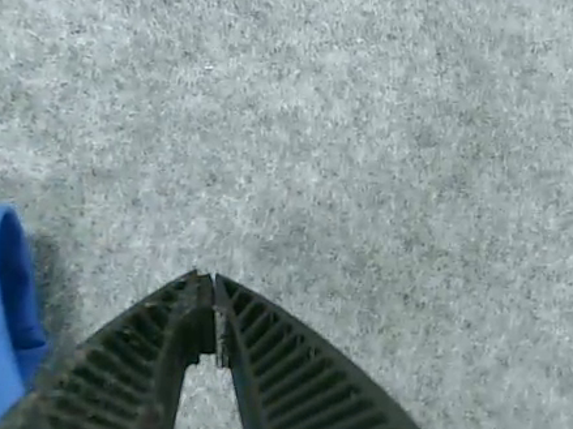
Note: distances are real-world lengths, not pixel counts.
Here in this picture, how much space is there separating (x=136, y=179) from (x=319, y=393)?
9.9cm

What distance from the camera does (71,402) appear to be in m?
0.09

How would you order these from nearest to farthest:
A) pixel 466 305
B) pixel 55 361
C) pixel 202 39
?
pixel 55 361 < pixel 202 39 < pixel 466 305

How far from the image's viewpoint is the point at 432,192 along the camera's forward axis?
206 mm

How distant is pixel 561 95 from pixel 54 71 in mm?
178

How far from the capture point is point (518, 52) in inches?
8.73

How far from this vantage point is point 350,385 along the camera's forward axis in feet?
0.32

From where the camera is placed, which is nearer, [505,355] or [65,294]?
[65,294]

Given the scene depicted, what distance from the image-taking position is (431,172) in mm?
206

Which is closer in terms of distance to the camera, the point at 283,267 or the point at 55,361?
the point at 55,361

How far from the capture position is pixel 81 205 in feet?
0.55

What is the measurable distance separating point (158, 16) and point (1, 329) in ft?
0.33

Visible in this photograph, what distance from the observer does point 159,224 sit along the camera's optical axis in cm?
17.4

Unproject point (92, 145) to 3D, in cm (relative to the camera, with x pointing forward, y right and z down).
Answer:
(17.0, -5.7, -2.0)

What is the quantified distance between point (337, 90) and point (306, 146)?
2.2cm

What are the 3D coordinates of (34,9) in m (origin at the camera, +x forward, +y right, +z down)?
(0.167, -0.073, -0.059)

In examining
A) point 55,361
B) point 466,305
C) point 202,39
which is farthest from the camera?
point 466,305

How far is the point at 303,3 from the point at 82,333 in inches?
4.91

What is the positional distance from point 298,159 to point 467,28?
0.08m

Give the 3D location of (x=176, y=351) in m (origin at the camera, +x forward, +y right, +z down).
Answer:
(0.112, -0.021, 0.026)

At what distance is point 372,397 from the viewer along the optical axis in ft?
0.31

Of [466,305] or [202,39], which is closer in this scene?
[202,39]

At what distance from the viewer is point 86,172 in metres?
0.17
